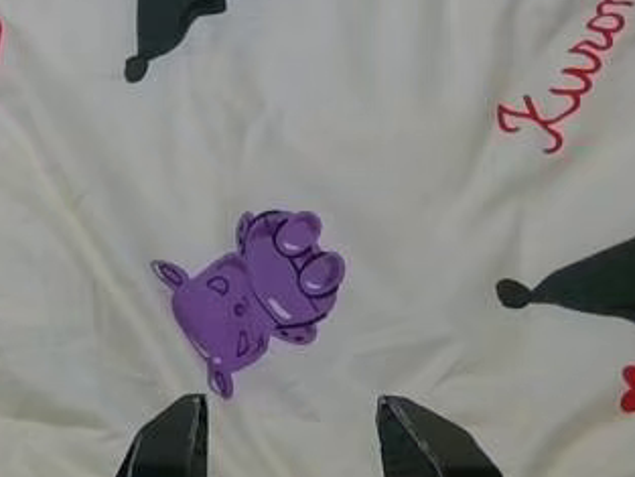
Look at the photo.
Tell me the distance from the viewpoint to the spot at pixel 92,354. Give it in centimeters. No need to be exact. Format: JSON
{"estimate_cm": 44}

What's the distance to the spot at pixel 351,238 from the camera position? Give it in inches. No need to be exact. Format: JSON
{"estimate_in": 19}

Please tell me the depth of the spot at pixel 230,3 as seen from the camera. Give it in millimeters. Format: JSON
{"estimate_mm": 571}

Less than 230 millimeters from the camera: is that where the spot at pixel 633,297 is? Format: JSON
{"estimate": false}

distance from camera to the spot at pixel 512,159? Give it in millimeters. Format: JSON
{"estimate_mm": 493}

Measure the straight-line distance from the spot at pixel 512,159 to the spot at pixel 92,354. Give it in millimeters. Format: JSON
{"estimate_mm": 260}

